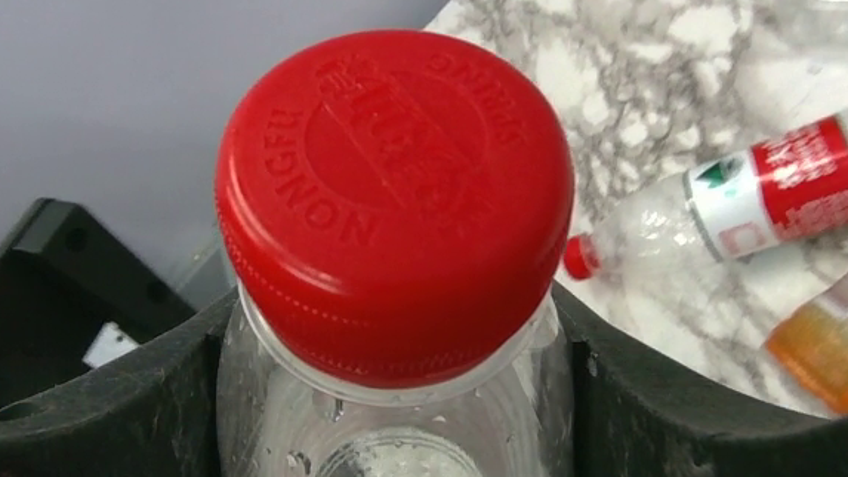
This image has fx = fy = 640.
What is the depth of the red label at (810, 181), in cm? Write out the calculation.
Physical size ≈ 5.9 cm
Endpoints: (791, 132), (829, 229)
Size in pixels = √((829 − 791)² + (229 − 132)²) = 104 px
Depth = focal length × physical size / size in pixels = 640 × 5.9 / 104 = 36.3 cm
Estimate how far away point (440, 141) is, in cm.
7.3
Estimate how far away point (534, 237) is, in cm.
6.9
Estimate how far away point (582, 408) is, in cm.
9.4
